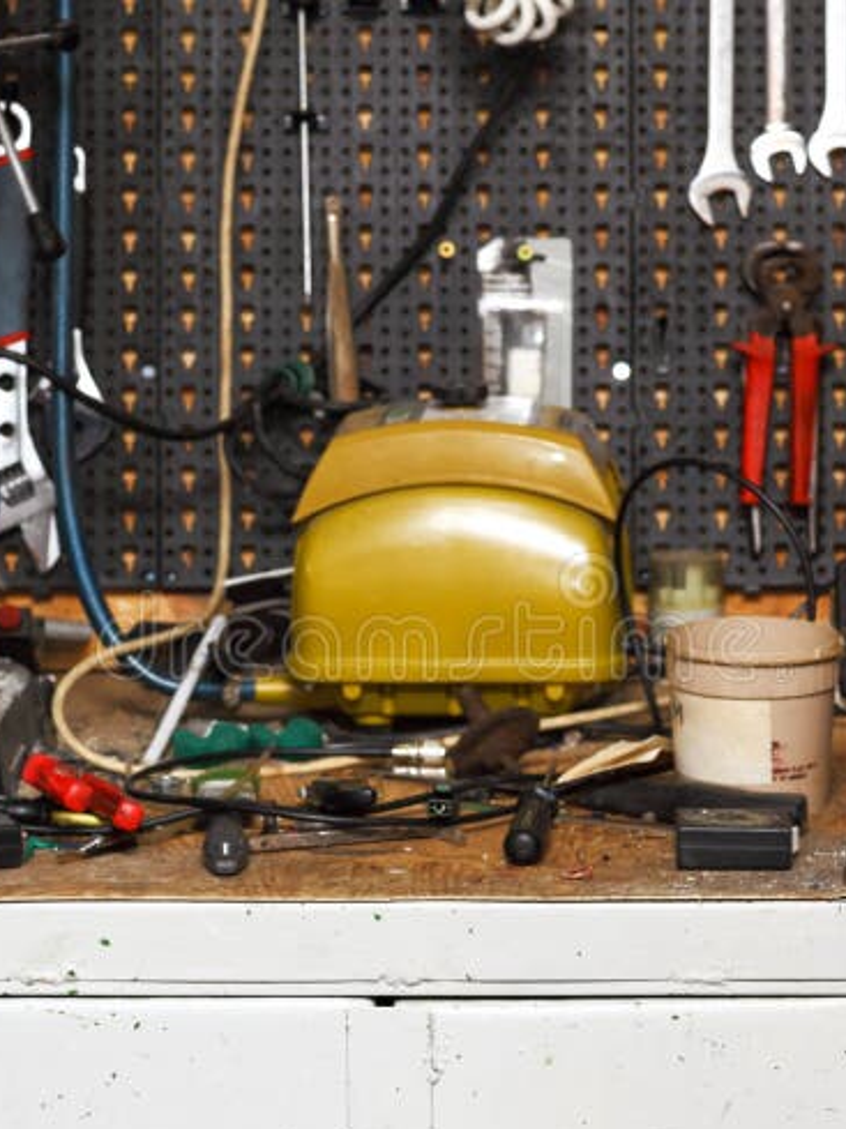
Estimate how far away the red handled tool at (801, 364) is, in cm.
296.2
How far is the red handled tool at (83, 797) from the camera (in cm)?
262.1
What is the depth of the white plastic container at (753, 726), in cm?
267.3
